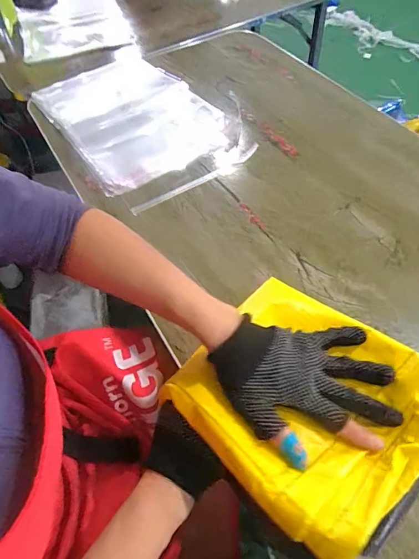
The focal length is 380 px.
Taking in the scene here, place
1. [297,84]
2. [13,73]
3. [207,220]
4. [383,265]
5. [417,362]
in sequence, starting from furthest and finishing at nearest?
[13,73]
[297,84]
[207,220]
[383,265]
[417,362]

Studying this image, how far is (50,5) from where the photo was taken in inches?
41.35

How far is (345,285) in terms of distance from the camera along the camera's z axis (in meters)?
0.514

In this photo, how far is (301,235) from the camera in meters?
0.579

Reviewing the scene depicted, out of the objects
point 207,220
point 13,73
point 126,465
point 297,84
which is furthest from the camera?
point 13,73

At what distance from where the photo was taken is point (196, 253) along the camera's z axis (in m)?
0.567

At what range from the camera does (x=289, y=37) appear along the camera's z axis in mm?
1242

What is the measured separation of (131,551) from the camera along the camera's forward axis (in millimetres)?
322

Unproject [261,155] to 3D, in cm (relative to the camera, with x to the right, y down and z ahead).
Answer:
(9.4, -22.4, 67.8)

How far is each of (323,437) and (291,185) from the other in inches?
17.04

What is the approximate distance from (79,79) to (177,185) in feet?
1.365

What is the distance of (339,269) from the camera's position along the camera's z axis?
531 mm

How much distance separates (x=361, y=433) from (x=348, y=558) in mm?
93

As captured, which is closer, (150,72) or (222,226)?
(222,226)

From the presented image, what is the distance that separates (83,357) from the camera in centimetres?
50.9

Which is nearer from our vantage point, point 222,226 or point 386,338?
point 386,338

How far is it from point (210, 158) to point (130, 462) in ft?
1.645

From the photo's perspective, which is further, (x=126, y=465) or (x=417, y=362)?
(x=126, y=465)

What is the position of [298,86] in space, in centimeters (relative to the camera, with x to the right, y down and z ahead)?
(19.0, -41.3, 80.7)

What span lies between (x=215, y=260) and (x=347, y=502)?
1.133 feet

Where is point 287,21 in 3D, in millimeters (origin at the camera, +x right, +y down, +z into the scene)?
(249, -817, 1197)

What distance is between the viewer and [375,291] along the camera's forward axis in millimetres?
506

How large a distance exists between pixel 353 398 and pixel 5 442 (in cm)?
28.3
